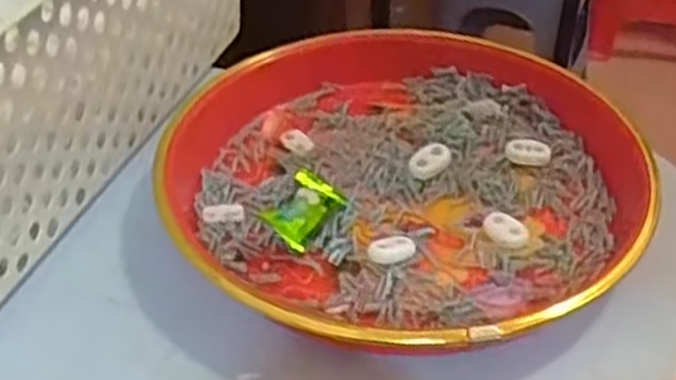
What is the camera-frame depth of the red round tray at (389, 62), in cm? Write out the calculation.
Edges: (153, 189), (659, 189)
Actual span across the view ≈ 23.2 cm
Span in pixels = 659 − 153 = 506 px
Focal length ≈ 870 px
Distance = focal length × actual span ÷ span in pixels = 870 × 23.2 ÷ 506 = 39.9 cm
